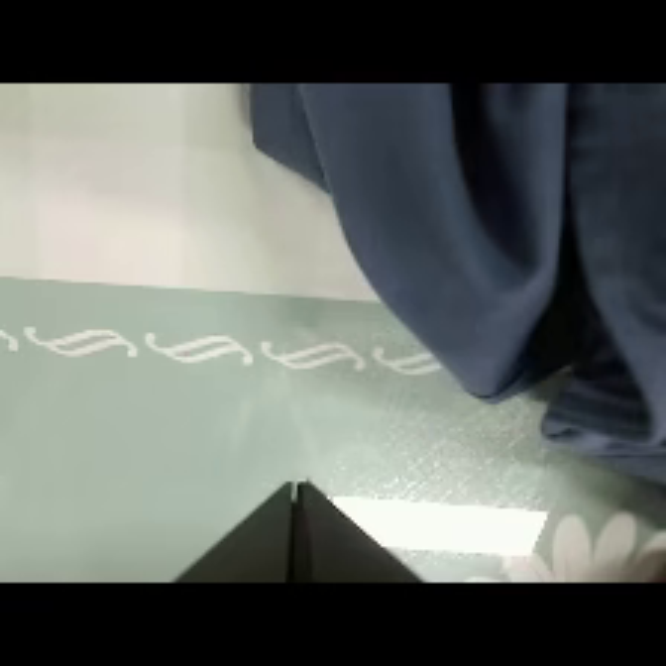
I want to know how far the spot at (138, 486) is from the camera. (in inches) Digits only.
9.9
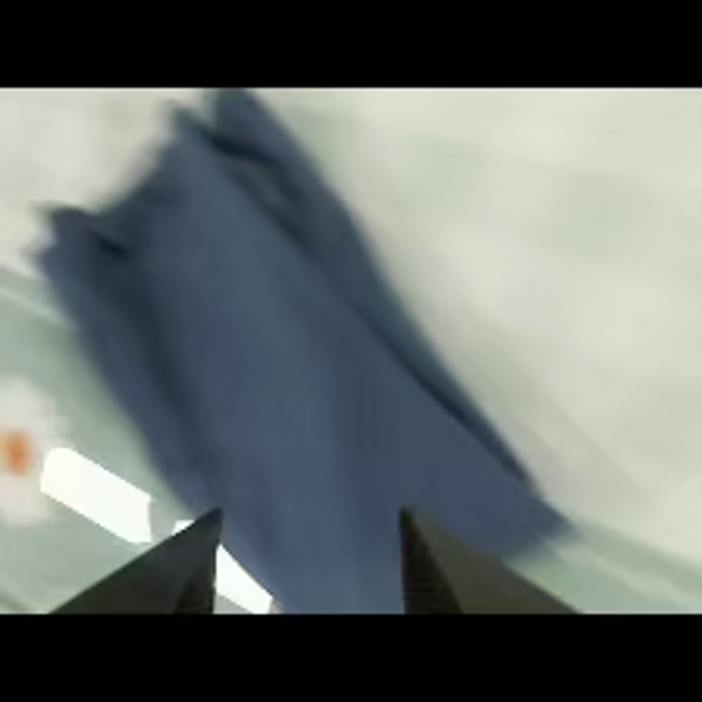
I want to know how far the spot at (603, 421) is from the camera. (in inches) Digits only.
13.4
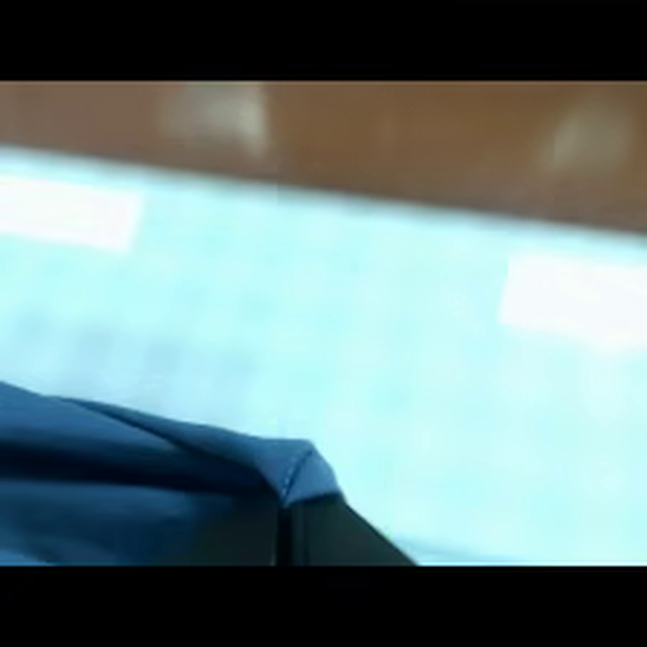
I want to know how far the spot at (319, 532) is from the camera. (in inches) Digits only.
5.9
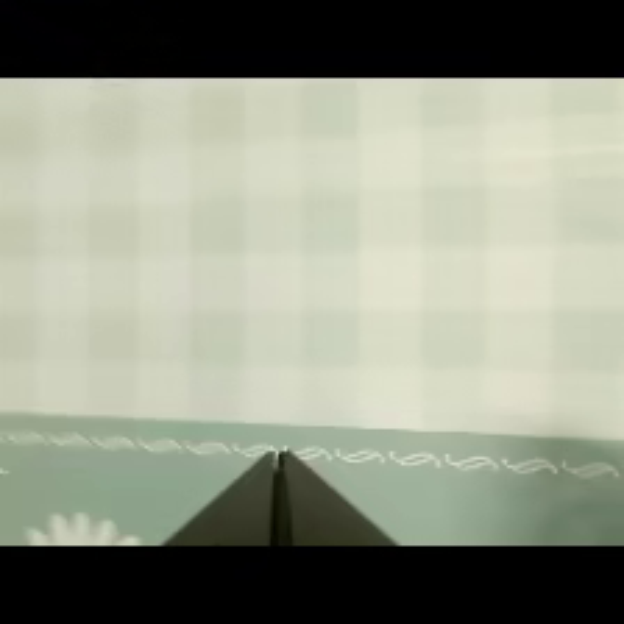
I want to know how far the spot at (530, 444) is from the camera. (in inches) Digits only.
16.5
